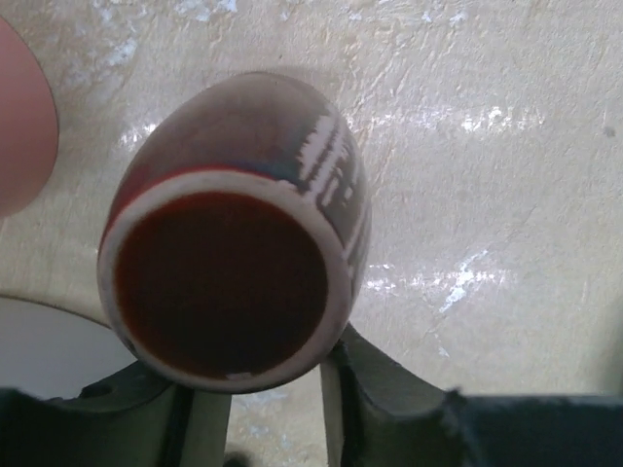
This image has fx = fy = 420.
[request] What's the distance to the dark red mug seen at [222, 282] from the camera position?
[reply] 7.3cm.
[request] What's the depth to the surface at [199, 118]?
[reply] About 8.4cm from the camera.
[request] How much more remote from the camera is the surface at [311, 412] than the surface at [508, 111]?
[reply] It's 4.2cm farther away.
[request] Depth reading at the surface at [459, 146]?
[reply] Close to 14.7cm.
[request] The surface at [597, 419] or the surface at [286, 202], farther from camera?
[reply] The surface at [286, 202] is further away.
